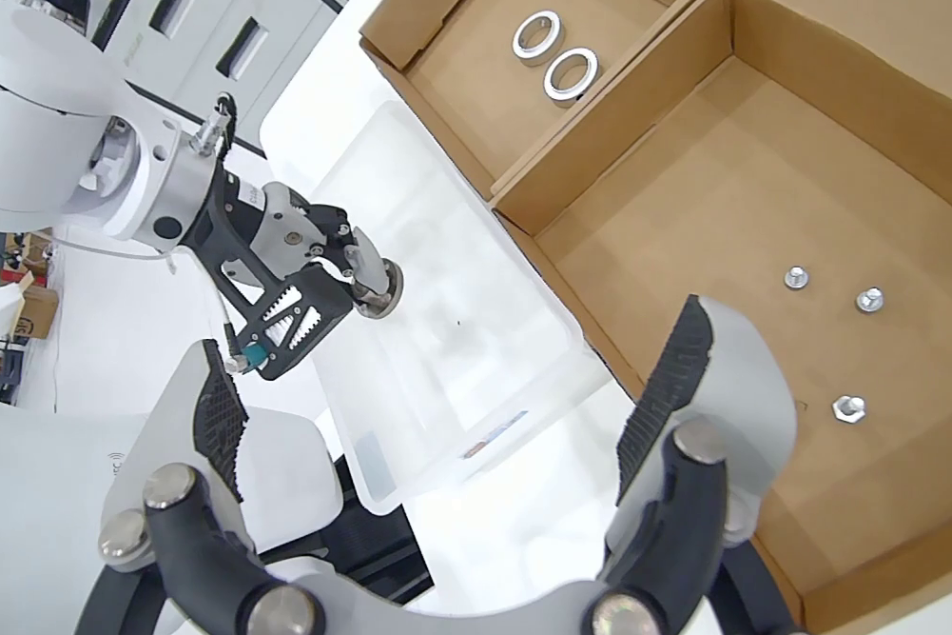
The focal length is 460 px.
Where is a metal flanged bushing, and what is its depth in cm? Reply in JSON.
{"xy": [590, 60], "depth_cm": 38.9}
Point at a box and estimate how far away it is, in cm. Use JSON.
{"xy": [864, 109], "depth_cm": 25.1}
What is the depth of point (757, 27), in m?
0.288
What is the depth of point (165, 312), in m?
2.481
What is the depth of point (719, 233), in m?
0.310
